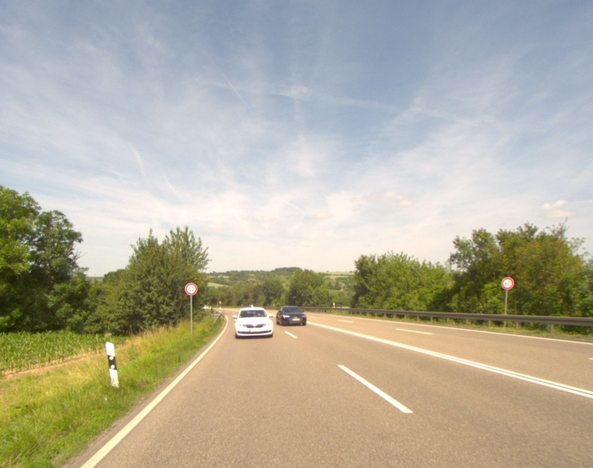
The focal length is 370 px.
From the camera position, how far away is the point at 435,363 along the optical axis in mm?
9741

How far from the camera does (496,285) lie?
24396 mm

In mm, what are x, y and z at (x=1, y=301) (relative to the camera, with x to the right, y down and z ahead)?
(-21083, 4607, 23928)

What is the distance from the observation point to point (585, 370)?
29.2 ft

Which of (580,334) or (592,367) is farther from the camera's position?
(580,334)

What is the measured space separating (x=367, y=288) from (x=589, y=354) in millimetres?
34928

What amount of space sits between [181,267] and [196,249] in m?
6.31

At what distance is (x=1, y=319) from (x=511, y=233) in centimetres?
3475

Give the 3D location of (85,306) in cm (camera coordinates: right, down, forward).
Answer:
(-1880, 630, 3065)

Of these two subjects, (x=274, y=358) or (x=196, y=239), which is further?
(x=196, y=239)

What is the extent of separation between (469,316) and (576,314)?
454cm

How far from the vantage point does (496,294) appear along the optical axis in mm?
24457

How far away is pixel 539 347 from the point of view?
13.1 metres

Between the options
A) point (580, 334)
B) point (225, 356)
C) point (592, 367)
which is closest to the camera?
point (592, 367)

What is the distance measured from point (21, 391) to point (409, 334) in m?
16.3

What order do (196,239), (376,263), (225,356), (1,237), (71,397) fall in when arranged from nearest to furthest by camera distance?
(71,397) < (225,356) < (1,237) < (196,239) < (376,263)

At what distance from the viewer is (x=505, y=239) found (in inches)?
1040

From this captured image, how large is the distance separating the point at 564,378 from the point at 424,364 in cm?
284

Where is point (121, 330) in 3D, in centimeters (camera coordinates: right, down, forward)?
(-1547, 833, 3018)

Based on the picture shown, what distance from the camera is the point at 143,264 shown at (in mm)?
27782

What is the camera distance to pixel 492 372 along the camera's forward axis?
8.58m

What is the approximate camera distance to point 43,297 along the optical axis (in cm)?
2635

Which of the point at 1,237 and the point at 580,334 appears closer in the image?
the point at 580,334
